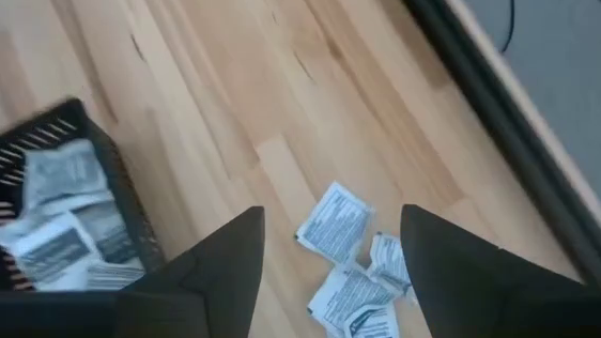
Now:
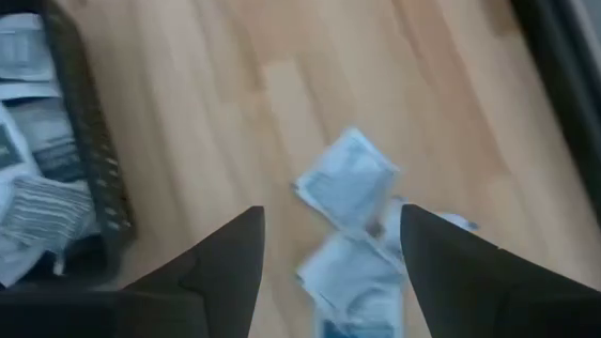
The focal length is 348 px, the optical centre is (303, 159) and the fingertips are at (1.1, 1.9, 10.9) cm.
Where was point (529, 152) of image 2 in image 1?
[479, 176]
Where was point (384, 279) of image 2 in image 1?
[378, 300]
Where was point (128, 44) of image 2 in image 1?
[152, 145]
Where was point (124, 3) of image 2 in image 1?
[146, 116]
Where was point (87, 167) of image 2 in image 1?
[137, 247]
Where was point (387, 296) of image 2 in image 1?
[383, 314]
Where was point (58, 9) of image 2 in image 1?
[99, 131]
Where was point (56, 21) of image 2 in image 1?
[100, 141]
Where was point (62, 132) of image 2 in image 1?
[115, 224]
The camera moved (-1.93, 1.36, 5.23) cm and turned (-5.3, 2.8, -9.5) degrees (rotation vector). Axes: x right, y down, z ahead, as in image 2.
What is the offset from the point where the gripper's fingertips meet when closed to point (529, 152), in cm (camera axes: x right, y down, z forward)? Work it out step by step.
Same point in image 1: (479, 176)
Lens distortion: small
Corrected for the turn = (479, 176) rotated by (5.3, -2.8, 9.5) degrees = (455, 171)
Parallax in x = 455 − 529 = -74 px
Pixels from centre = 455 − 303 = 152 px
Depth = (focal length × move right − pixels from centre × move ahead) ÷ parallax = (348 × (-1.93) − 152 × 5.23) ÷ (-74) = (-671.64 − 794.96) ÷ (-74) = -1466.6 ÷ (-74) = 19.8 cm
Right of the camera ≈ 13.0 cm
Down from the camera ≈ -0.4 cm
From the fingertips = (right, down, depth) − fingertips = (13.0, -0.4, 19.8) − (1.1, 1.9, 10.9) = (11.9, -2.3, 8.9) cm
Between the fingers? no
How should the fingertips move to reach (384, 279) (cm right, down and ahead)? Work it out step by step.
Same point in image 1: (378, 300)
Lens distortion: small
Corrected for the turn = (378, 300) rotated by (5.3, -2.8, 9.5) degrees = (338, 272)
Parallax in x = 338 − 384 = -46 px
Pixels from centre = 338 − 303 = 35 px
Depth = (focal length × move right − pixels from centre × move ahead) ÷ parallax = (348 × (-1.93) − 35 × 5.23) ÷ (-46) = (-671.64 − 183.05) ÷ (-46) = -854.69 ÷ (-46) = 18.6 cm
Right of the camera = (x − centre x) × depth ÷ focal length = (384 − 303) × 18.6 ÷ 348 = 4.3 cm
Down from the camera = (y − centre y) × depth ÷ focal length = (279 − 159) × 18.6 ÷ 348 = 6.4 cm
From the fingertips = (right, down, depth) − fingertips = (4.3, 6.4, 18.6) − (1.1, 1.9, 10.9) = (3.2, 4.5, 7.7) cm
Between the fingers? no
